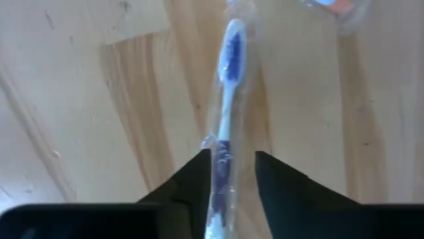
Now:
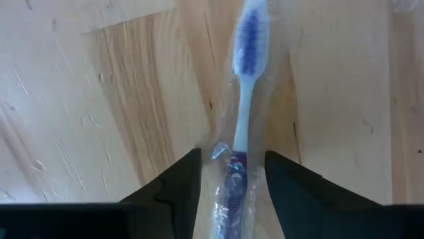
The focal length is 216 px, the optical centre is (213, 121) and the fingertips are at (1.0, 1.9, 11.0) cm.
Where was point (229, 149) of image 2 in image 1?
[216, 140]
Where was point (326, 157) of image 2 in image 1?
[291, 147]
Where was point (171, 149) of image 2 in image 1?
[166, 142]
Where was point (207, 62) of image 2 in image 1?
[197, 72]
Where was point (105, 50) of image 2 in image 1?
[112, 61]
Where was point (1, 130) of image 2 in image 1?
[25, 125]
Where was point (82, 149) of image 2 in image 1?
[92, 142]
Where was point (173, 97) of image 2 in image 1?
[168, 99]
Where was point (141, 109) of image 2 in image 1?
[141, 110]
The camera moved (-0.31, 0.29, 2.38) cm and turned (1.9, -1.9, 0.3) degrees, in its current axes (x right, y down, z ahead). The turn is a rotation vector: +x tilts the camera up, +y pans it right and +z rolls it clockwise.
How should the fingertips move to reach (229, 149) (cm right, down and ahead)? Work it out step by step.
Same point in image 1: (216, 140)
Lens distortion: small
With the camera's turn undone = (216, 140) rotated by (-1.9, 1.9, -0.3) degrees = (223, 147)
Shift in x = 223 - 229 = -6 px, too small to triangulate
Estimated depth ≈ 10.6 cm
Right of the camera = (x - centre x) * depth / focal length = (229 - 213) * 10.6 / 216 = 0.8 cm
Down from the camera = (y - centre y) * depth / focal length = (149 - 121) * 10.6 / 216 = 1.4 cm
From the fingertips = (right, down, depth) - fingertips = (0.8, 1.4, 10.6) - (1.0, 1.9, 11.0) = (-0.2, -0.5, -0.4) cm
Would closing now pinch that exact spot? yes
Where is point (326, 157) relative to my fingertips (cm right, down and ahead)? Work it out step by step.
Same point in image 1: (291, 147)
Lens distortion: small
With the camera's turn undone = (291, 147) rotated by (-1.9, 1.9, -0.3) degrees = (300, 154)
Shift in x = 300 - 326 = -26 px
Pixels from centre = 300 - 213 = 87 px
Depth = (focal length * move right - pixels from centre * move ahead) / shift = (216 * (-0.31) - 87 * 2.38) / (-26) = (-66.96 - 207.06) / (-26) = -274.02 / (-26) = 10.5 cm
Right of the camera = (x - centre x) * depth / focal length = (326 - 213) * 10.5 / 216 = 5.5 cm
Down from the camera = (y - centre y) * depth / focal length = (157 - 121) * 10.5 / 216 = 1.8 cm
From the fingertips = (right, down, depth) - fingertips = (5.5, 1.8, 10.5) - (1.0, 1.9, 11.0) = (4.5, -0.1, -0.5) cm
Would closing now pinch that exact spot? maybe
